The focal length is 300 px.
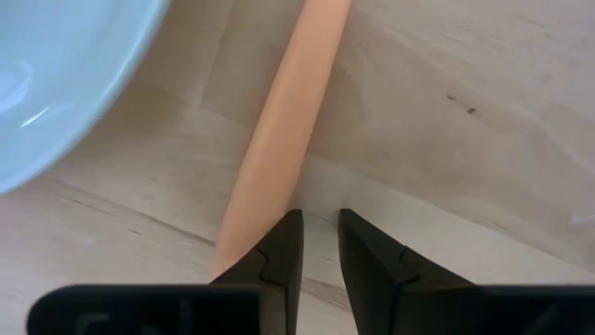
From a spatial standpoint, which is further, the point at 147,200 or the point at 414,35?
the point at 147,200

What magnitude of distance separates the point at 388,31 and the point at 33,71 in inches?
4.40

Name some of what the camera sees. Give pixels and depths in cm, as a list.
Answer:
- peach handle [278,121]: 9.1 cm

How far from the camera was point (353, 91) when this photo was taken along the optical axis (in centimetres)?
9.4

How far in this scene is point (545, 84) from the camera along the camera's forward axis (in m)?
0.092

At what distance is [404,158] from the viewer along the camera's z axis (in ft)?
0.331

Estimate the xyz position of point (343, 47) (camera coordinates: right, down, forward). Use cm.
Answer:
(1.5, -3.7, 9.1)

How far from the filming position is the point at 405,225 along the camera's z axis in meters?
0.108

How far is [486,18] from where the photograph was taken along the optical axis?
88 millimetres

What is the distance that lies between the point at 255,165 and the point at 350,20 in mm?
53

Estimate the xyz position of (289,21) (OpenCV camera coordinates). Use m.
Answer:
(-0.001, -0.045, 0.092)

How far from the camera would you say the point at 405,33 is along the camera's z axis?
0.296 ft

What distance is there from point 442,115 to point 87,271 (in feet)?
0.484

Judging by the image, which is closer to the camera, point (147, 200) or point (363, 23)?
point (363, 23)

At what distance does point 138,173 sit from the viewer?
108 mm

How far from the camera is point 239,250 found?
4.01 inches

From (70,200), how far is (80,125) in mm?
48
